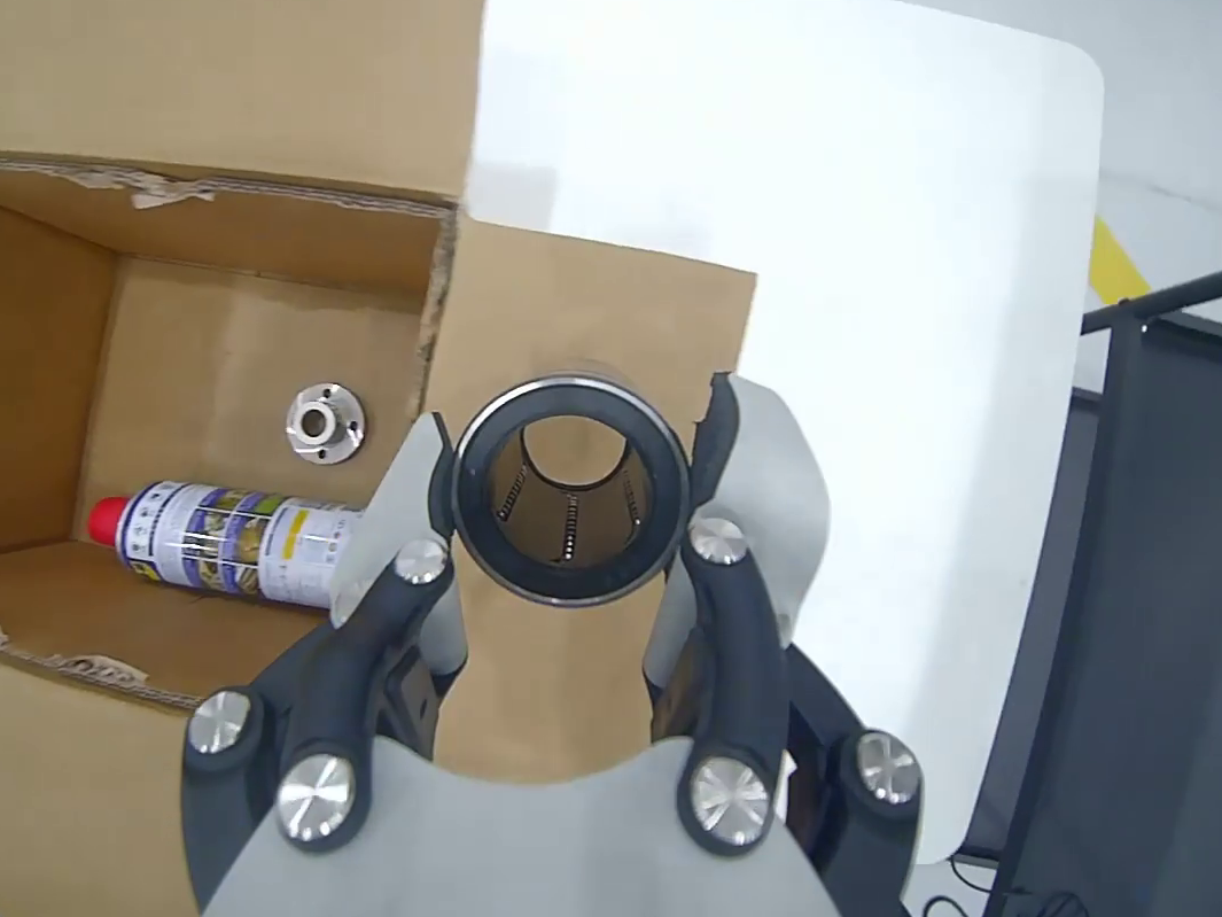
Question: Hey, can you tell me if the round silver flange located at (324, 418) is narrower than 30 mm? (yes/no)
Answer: No.

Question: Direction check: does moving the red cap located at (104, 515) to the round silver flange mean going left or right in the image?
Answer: Right.

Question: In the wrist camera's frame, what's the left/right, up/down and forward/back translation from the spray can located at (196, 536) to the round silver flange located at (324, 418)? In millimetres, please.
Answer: 52 mm right, 70 mm up, 60 mm forward.

